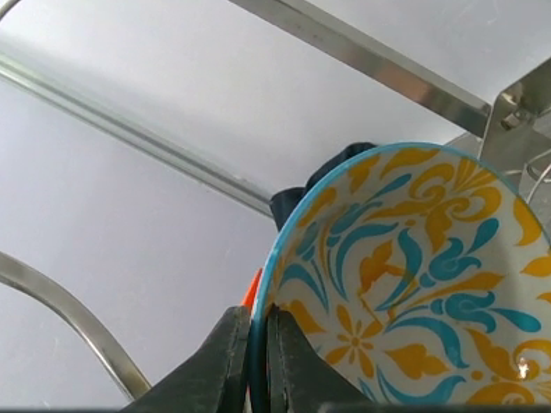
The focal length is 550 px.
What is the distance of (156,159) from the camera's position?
918 millimetres

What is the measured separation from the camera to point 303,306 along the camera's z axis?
168 millimetres

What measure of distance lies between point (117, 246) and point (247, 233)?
0.701 feet

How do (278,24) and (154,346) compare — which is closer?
(278,24)

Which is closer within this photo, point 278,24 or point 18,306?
point 278,24

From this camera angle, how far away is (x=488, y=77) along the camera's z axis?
49.5cm

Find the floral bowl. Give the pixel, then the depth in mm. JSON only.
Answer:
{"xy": [427, 290], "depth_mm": 188}

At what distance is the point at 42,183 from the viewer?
858 mm

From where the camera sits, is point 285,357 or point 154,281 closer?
point 285,357

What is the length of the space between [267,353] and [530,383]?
0.107m

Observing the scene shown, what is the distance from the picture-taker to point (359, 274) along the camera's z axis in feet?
0.596

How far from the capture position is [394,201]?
6.96 inches

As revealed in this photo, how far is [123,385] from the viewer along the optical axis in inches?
8.67

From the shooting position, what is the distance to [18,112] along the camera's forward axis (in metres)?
0.876

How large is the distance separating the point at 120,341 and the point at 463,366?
0.731 m

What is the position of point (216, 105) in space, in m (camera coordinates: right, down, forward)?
(-0.078, -0.134, 0.745)

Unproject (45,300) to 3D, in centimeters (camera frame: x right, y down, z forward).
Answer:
(-9.7, 4.0, 22.6)

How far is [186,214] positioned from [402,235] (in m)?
0.749
